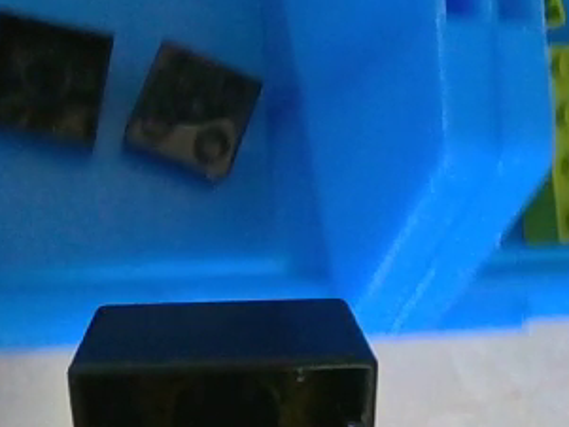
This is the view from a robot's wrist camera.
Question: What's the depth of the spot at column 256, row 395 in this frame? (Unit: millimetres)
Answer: Somewhere near 70 mm.

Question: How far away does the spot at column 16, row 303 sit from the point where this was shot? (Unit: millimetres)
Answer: The camera is 161 mm from the spot at column 16, row 303.

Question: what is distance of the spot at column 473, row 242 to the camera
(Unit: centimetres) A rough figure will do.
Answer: Around 15 cm.

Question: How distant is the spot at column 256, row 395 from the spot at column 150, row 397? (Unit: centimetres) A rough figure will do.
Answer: approx 1 cm

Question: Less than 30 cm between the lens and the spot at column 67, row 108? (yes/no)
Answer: yes

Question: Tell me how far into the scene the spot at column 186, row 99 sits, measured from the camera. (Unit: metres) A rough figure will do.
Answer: Approximately 0.21 m.

